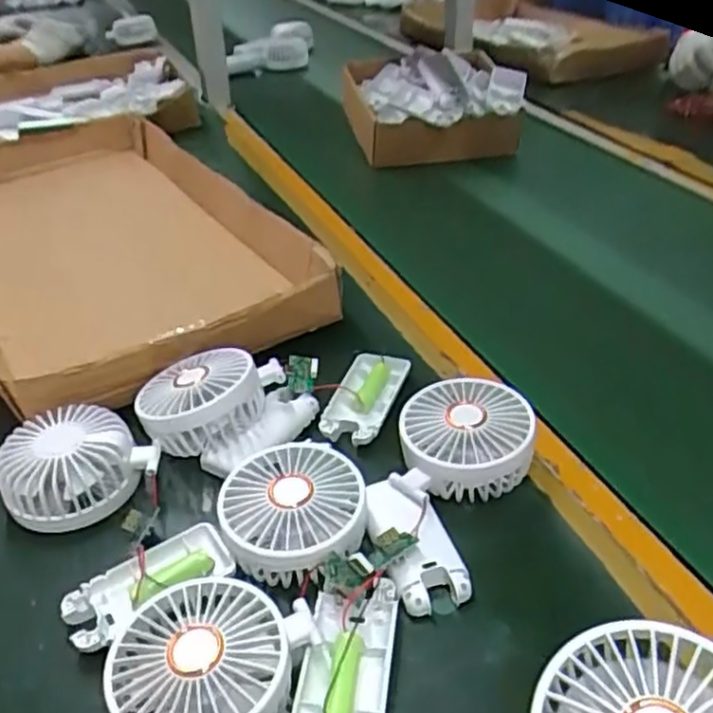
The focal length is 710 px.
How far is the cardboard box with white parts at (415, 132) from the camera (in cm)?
95.3
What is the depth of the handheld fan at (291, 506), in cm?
42.4
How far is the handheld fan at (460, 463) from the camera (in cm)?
44.2
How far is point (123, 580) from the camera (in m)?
0.400
